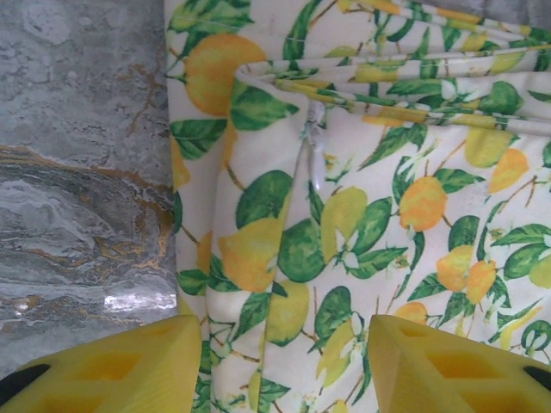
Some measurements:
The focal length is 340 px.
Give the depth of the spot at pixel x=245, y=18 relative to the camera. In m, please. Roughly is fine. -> Around 0.09 metres.
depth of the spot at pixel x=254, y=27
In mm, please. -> Its depth is about 93 millimetres.
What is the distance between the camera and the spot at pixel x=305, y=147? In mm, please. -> Looks like 93 millimetres.
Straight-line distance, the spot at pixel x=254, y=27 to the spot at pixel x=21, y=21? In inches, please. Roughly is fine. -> About 2 inches, straight-line.
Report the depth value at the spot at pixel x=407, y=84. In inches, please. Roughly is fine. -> Somewhere near 4 inches.
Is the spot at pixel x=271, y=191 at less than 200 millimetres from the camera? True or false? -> True.
